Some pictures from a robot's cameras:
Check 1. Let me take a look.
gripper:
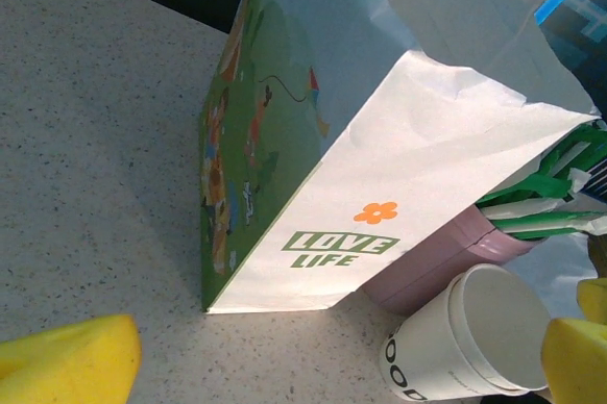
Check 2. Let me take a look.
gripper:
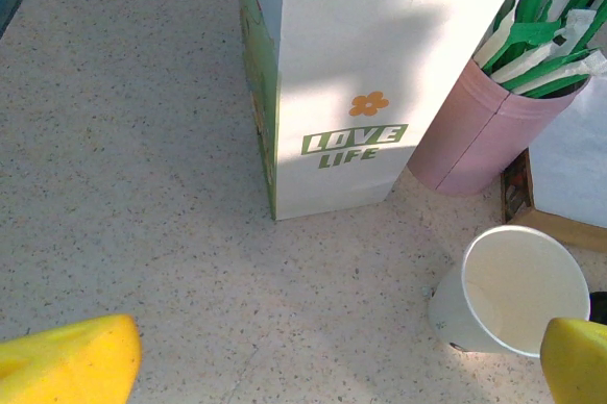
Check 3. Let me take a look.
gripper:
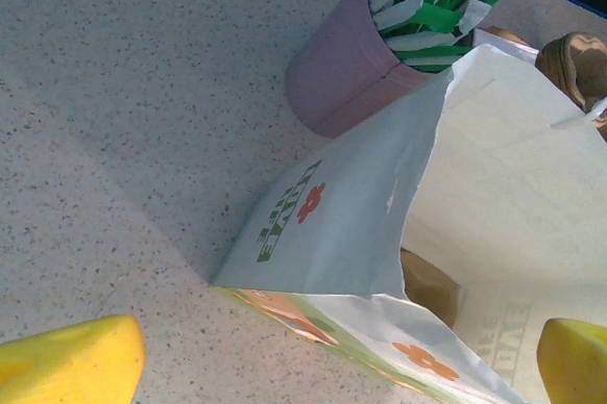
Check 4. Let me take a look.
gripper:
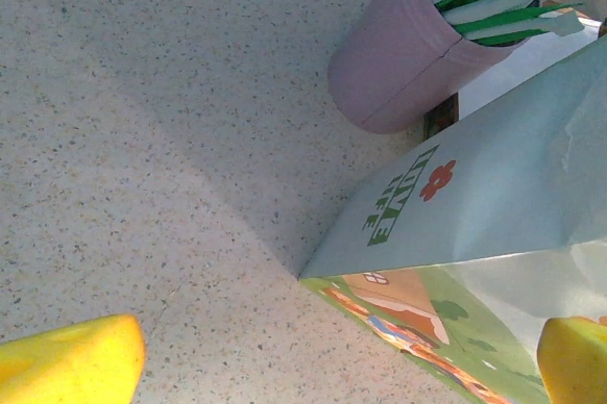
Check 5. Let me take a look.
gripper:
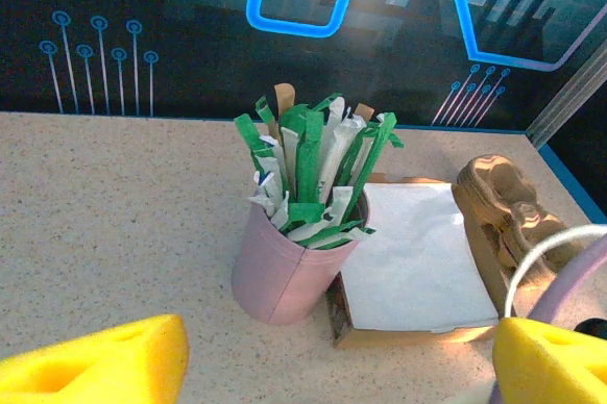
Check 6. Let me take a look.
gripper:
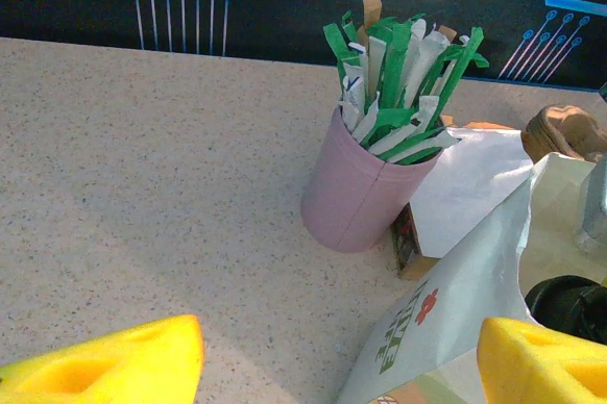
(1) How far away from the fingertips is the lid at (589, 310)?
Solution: Measured from the fingertips, the lid at (589, 310) is 7.0 inches away.
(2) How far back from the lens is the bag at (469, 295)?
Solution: Along the camera's viewing axis, the bag at (469, 295) is 7.9 inches out.
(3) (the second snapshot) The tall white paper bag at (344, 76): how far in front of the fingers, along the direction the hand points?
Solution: The fingertips would come level with the tall white paper bag at (344, 76) after a forward move of 6.1 inches.
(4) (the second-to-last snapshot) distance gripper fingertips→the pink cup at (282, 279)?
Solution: The pink cup at (282, 279) is located 10.8 inches from the end effector's fingertips.
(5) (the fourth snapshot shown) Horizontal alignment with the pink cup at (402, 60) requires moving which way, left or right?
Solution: Compared with the jaws, the pink cup at (402, 60) is off to the right.
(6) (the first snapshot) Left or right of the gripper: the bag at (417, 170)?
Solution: Relative to the end effector, the bag at (417, 170) falls on the right.
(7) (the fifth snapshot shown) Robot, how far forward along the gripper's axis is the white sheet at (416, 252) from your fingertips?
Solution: For the fingertips to be even with the white sheet at (416, 252), the arm must advance 14.1 inches.
